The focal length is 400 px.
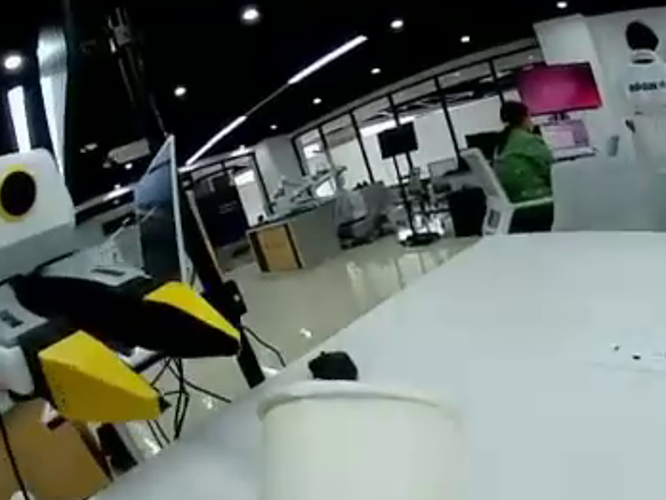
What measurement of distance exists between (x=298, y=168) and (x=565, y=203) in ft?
17.00

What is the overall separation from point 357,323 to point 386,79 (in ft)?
17.80

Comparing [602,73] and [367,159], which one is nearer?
[602,73]

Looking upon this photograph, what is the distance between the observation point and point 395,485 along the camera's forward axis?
0.274 ft

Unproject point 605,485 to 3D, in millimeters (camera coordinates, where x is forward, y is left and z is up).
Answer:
(224, -220, -176)

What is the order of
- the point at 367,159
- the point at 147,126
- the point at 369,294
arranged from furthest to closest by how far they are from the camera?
the point at 367,159
the point at 369,294
the point at 147,126

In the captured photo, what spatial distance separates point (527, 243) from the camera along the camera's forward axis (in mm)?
936

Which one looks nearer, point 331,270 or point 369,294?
point 369,294

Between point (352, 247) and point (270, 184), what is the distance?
153.1 cm

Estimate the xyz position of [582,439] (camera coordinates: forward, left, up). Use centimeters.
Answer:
(28.5, -23.0, -16.2)

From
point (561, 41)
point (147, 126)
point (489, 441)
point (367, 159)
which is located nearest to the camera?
point (489, 441)

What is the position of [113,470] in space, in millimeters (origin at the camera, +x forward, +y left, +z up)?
(1628, 1167, -1074)

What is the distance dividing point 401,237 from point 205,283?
4381 millimetres

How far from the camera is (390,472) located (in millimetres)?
85

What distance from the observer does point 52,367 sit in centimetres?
11.9

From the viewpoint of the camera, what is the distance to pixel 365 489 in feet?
0.27

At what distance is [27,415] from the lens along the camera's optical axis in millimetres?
1296

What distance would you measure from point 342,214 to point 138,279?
5.22 metres

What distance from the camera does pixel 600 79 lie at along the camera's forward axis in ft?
11.38

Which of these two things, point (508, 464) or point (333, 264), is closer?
point (508, 464)

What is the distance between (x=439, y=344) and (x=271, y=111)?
18.624 feet

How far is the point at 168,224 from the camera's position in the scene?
1.705ft

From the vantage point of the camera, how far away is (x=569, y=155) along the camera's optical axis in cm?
246.2
